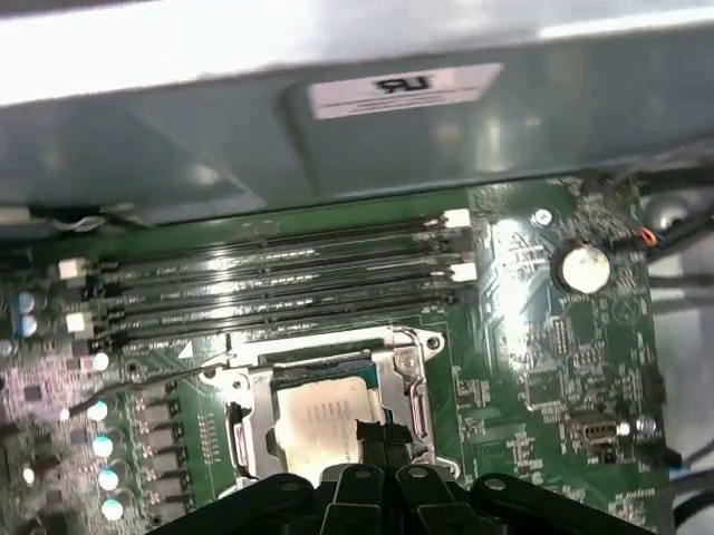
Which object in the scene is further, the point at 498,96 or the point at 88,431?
the point at 88,431

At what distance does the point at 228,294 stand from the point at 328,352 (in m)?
0.049

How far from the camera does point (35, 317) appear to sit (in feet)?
0.585

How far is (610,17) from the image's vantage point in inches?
2.40

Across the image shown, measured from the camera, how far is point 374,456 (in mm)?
137

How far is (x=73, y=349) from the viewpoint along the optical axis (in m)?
0.168

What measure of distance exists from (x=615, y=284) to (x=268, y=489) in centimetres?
16.6

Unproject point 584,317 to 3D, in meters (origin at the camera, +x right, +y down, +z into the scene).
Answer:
(0.099, 0.019, 0.191)

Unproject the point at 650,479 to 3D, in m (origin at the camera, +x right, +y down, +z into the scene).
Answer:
(0.132, 0.092, 0.194)

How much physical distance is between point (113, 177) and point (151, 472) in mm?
135

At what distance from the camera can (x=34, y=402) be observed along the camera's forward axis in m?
0.186

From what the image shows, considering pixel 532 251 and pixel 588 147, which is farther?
pixel 532 251

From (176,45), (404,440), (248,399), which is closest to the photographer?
(176,45)

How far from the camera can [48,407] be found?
18.7 centimetres

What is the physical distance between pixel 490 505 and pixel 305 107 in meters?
0.097

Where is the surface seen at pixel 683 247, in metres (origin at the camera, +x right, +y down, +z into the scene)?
(0.153, -0.012, 0.204)

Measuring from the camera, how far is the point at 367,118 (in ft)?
0.284

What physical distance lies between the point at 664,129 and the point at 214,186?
0.137 metres

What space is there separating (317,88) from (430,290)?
127 millimetres

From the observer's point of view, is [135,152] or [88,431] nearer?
[135,152]

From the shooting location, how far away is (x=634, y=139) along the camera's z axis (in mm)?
142

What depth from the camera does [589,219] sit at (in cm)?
19.0

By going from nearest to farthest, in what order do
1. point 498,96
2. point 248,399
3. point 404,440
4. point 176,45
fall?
point 176,45 < point 498,96 < point 404,440 < point 248,399
